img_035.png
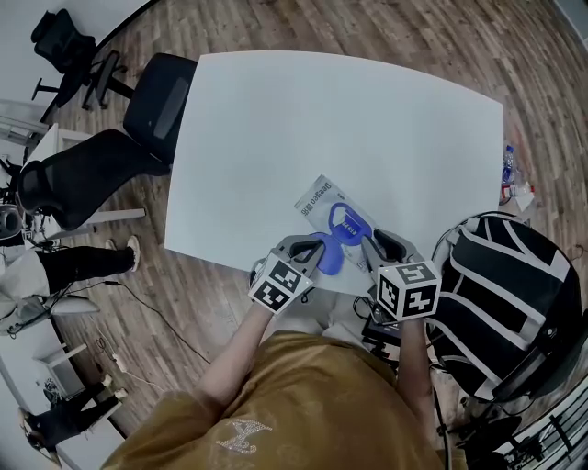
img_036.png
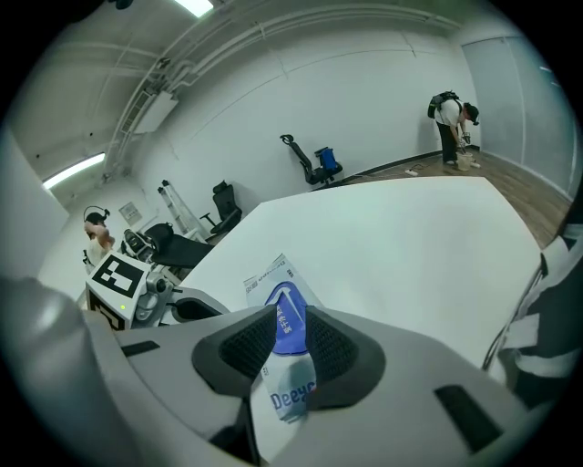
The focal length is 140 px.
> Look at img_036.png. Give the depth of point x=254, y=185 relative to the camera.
243.3 centimeters
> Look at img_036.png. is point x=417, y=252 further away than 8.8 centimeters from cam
yes
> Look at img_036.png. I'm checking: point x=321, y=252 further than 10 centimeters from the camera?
yes
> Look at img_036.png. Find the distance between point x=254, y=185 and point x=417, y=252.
263.9 centimeters
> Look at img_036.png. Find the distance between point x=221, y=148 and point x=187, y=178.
104.0 centimeters
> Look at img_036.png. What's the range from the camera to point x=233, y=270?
34.1 centimeters
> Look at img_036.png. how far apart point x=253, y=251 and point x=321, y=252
19.7 centimeters
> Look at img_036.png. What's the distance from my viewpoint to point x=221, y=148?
203.4 centimeters
